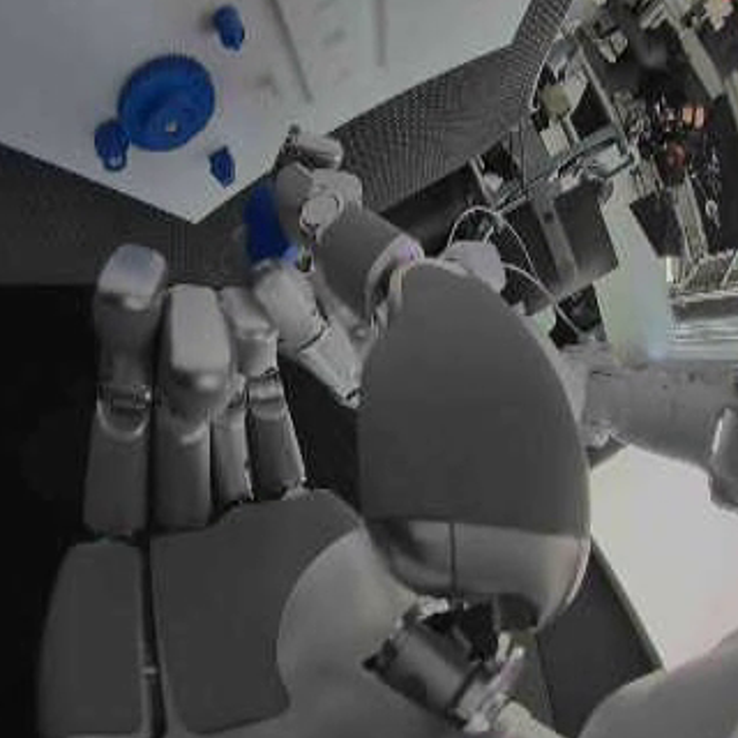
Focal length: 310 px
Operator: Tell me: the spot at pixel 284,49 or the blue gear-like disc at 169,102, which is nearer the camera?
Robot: blue gear-like disc at 169,102
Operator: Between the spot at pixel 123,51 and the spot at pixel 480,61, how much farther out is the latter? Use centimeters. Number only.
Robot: 17.5
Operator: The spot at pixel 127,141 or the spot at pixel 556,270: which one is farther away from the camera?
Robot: spot at pixel 556,270
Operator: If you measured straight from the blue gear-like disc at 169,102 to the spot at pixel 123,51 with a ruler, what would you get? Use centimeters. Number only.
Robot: 3.5
